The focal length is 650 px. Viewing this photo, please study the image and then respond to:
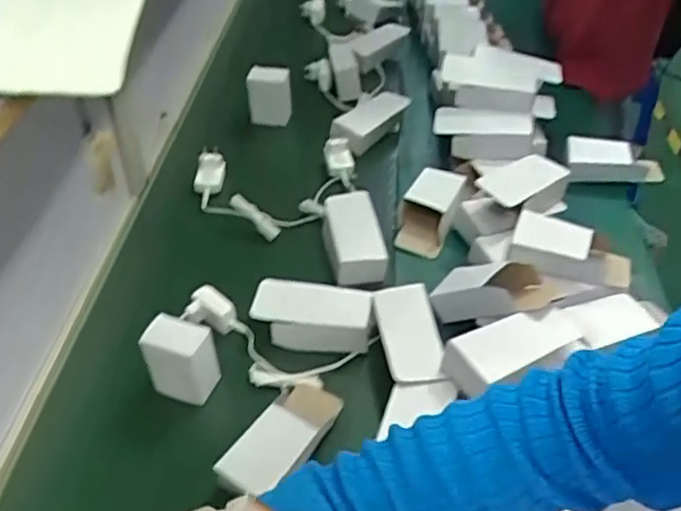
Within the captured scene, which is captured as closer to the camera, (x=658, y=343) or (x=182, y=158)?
(x=658, y=343)

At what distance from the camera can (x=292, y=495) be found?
16.40 inches

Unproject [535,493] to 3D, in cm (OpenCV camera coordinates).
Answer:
(11.7, 14.3, 39.6)

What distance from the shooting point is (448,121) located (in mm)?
1029

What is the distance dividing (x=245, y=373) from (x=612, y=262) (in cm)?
47.8

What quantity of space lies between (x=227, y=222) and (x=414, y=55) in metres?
0.675

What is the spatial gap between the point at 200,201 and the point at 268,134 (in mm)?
227

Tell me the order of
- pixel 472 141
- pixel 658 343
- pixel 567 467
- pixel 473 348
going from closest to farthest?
pixel 658 343
pixel 567 467
pixel 473 348
pixel 472 141

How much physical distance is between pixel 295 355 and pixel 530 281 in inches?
11.75

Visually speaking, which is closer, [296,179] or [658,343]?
[658,343]

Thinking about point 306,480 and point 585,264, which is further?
point 585,264

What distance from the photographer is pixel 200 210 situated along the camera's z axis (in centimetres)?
100.9

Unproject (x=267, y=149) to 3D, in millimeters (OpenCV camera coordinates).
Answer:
(-132, -190, 1174)

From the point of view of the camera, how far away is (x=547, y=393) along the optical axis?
403 mm

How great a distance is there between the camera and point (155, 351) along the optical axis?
0.708 m

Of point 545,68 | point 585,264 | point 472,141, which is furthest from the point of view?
point 545,68

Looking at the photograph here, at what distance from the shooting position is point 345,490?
1.337ft

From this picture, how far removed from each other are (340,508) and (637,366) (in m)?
0.193

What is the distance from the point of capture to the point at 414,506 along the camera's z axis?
39.6cm

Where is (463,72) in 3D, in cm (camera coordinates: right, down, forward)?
(19.6, -29.2, 104.7)

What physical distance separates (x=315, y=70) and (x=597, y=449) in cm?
108.4

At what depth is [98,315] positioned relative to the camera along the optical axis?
0.831 meters

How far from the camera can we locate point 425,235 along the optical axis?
94.9 cm
